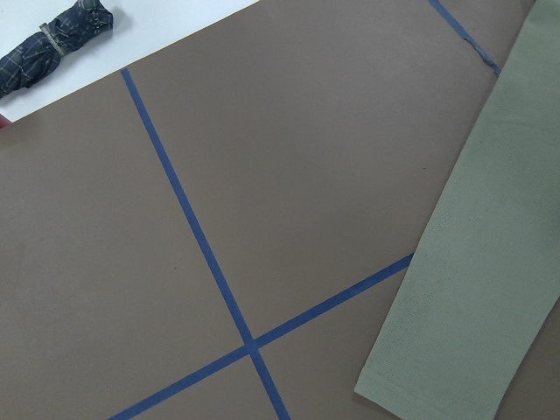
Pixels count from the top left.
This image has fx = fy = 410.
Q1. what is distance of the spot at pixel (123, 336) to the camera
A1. 428 mm

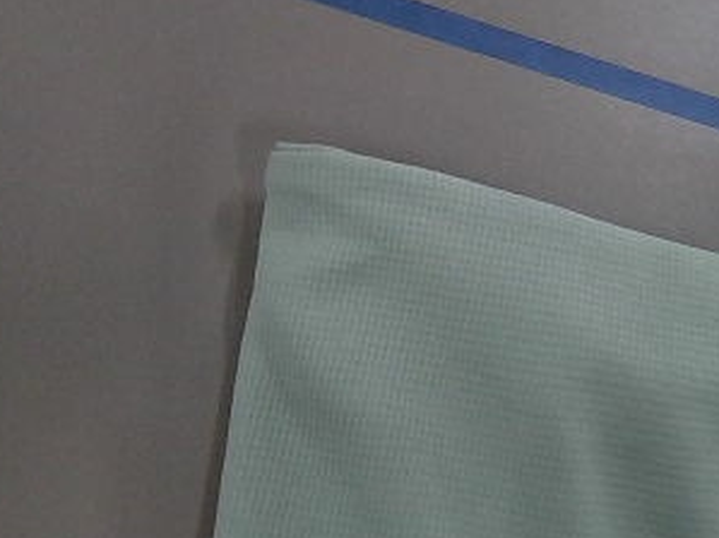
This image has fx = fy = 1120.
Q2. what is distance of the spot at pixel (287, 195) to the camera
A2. 296 mm

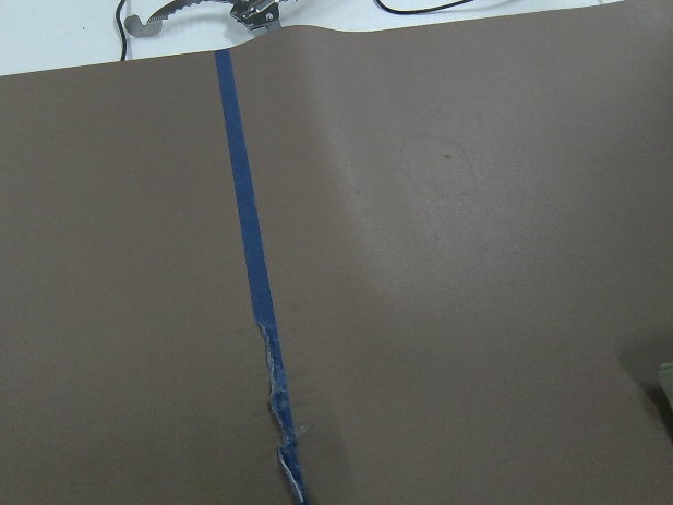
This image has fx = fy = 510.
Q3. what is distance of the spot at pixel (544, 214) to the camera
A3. 282 mm

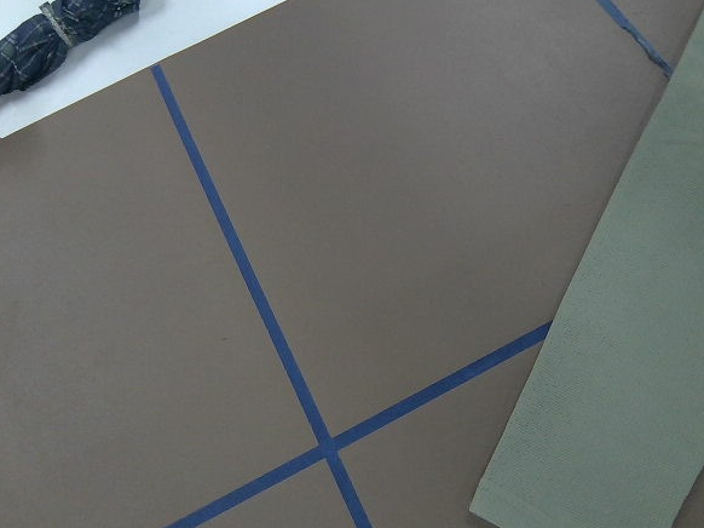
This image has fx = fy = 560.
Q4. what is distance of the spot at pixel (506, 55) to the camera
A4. 506 mm

